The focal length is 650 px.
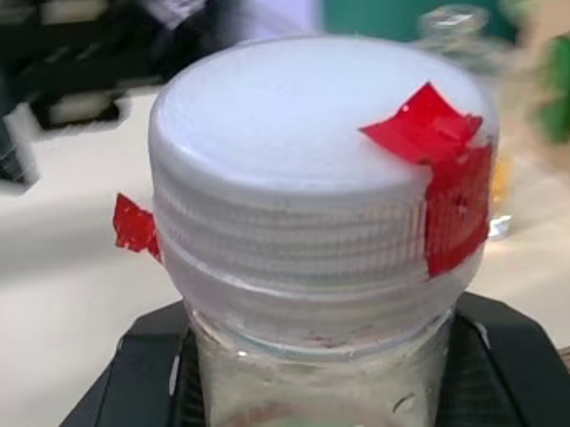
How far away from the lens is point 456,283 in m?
0.07

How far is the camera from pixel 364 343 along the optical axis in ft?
0.23

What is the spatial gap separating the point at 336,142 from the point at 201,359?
33mm

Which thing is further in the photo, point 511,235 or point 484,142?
point 511,235

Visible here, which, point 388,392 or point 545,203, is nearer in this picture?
point 388,392

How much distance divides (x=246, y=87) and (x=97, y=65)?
0.573ft

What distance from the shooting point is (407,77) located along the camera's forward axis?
76mm

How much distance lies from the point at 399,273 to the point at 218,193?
19mm

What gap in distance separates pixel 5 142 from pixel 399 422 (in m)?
0.16

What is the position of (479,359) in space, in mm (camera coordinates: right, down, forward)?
(22, 17, 74)

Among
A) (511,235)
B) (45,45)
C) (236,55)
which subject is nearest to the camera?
(236,55)

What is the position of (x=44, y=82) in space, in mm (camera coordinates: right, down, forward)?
(-85, -46, 230)

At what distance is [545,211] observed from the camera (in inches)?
18.33

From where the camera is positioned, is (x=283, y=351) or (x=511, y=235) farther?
(x=511, y=235)

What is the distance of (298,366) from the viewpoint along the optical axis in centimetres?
7.1

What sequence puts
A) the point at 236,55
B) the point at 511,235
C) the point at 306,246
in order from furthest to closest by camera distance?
the point at 511,235 → the point at 236,55 → the point at 306,246

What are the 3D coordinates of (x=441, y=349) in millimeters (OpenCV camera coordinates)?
(19, 16, 79)

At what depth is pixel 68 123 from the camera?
0.25 metres

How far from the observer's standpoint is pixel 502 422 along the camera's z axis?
67mm

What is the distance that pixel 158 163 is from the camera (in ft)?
0.23

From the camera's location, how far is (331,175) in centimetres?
6.1

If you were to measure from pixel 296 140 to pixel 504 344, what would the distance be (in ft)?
0.11

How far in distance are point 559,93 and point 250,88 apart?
45.6cm
